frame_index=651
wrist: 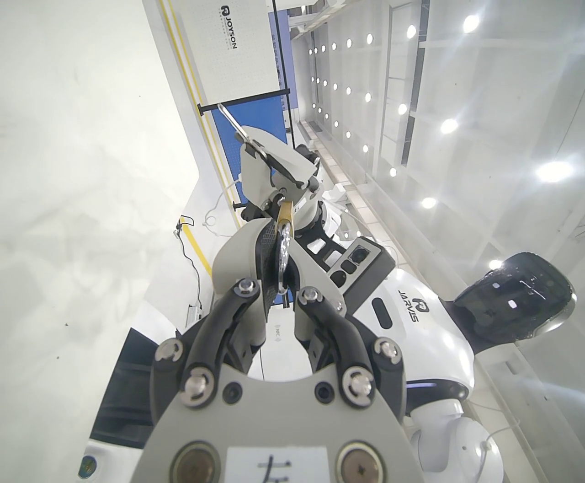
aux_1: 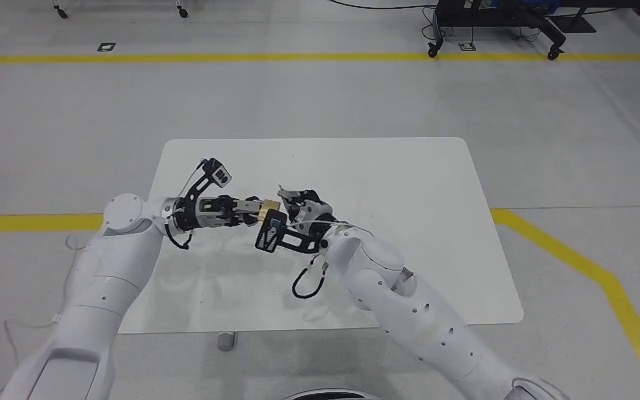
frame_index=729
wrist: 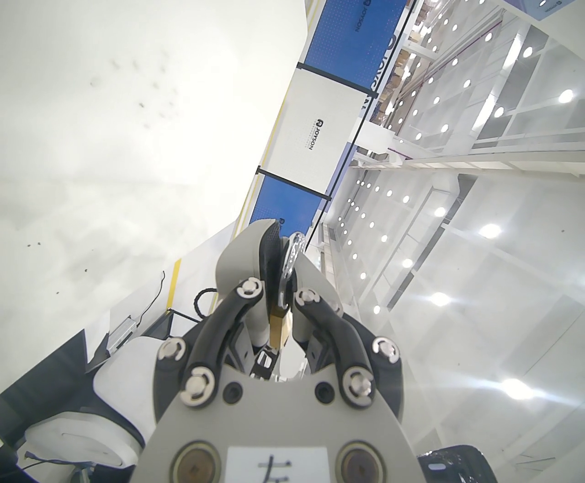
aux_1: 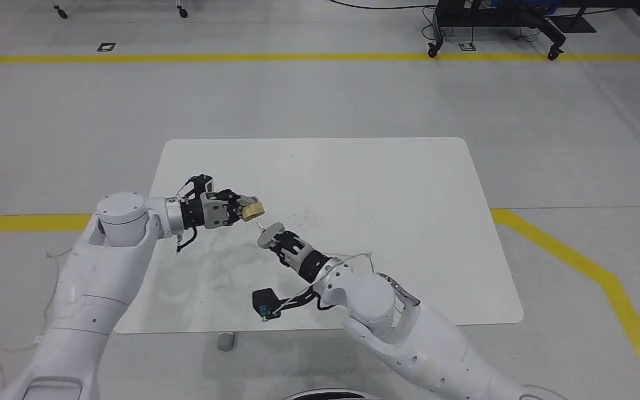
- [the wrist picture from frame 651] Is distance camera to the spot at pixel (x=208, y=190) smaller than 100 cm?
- no
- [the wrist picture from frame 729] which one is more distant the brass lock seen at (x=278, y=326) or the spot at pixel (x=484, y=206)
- the spot at pixel (x=484, y=206)
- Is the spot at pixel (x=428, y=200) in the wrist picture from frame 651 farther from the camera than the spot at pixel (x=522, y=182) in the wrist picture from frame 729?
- yes
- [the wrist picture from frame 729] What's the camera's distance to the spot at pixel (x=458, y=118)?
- 482 cm
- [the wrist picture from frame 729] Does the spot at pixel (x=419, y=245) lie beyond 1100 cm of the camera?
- no
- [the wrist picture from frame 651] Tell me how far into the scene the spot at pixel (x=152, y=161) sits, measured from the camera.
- 44 cm
